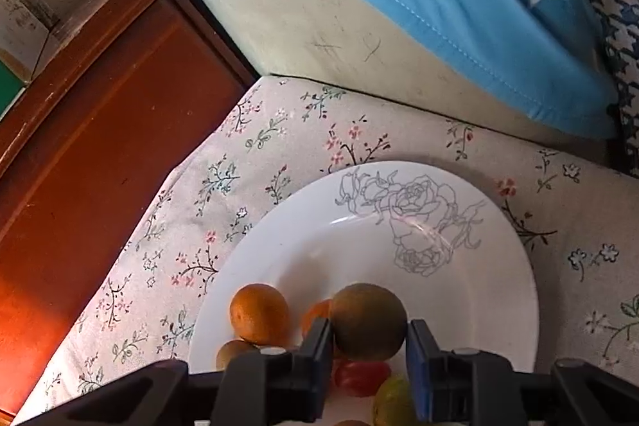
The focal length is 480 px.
1. If the round brownish fruit near (368, 315) were put where the small orange near (261, 318) is and the small orange near (261, 318) where the round brownish fruit near (368, 315) is, would the small orange near (261, 318) be moving toward the camera?
Yes
2. Counting the round brownish fruit near (368, 315) and the small orange near (261, 318), how many lie further right in the image than the small orange near (261, 318): none or one?
One
3. In the camera's view, which way would the small orange near (261, 318) need to slide to line up with the round brownish fruit near (368, 315): right or left?
Right
